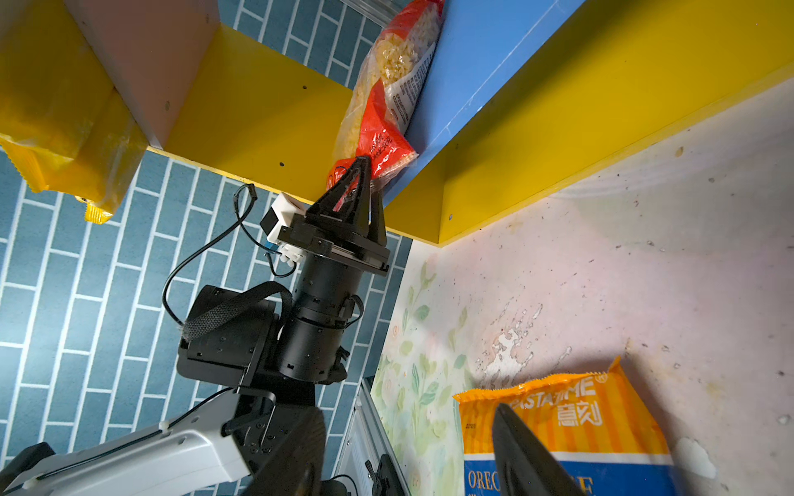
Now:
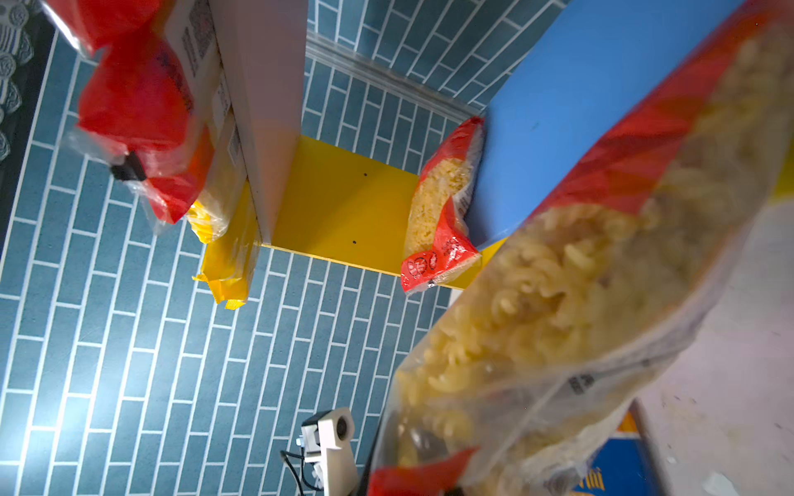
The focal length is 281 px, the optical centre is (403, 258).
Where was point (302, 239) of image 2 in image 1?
[211, 152]
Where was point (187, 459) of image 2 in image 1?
[84, 419]
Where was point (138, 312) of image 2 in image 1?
[11, 238]
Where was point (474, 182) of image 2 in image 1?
[423, 84]
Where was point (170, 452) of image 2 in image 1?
[60, 410]
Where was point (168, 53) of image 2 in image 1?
out of view
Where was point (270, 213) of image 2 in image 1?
[143, 92]
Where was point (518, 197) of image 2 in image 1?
[463, 73]
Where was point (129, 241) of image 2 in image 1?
out of view
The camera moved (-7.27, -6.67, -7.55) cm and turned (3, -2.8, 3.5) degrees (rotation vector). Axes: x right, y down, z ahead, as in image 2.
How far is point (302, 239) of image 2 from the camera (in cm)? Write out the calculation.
Match in image 1: (211, 152)
Lens distortion: small
With the camera's turn undone = (211, 152) rotated by (-3, 2.8, -3.5) degrees = (228, 182)
Disparity in x = 228 - 302 = -74 px
Pixels from centre = 228 - 403 = -175 px
Depth = (focal length * move right - pixels from centre * move ahead) / disparity = (281 * (-7.27) - (-175) * (-7.55)) / (-74) = (-2042.87 - 1321.25) / (-74) = -3364.12 / (-74) = 45.5 cm
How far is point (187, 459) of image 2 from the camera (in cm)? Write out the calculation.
Match in image 1: (84, 419)
Lens distortion: small, but non-square pixels can throw off triangulation
Depth by eye: about 58.5 cm
